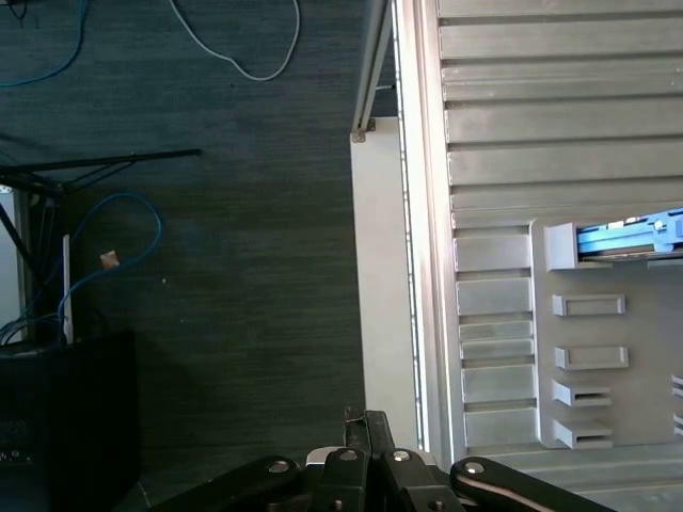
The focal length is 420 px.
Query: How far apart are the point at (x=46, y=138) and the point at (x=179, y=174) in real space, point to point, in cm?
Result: ~40.7 cm
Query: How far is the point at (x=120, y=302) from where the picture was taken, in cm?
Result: ~120.8 cm
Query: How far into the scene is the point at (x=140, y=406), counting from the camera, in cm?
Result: ~120.1 cm
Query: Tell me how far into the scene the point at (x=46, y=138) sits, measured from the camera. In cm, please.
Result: ~122.3 cm
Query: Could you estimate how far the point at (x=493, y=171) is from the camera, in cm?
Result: ~39.1 cm
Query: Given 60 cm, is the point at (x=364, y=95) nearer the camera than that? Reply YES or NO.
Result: NO
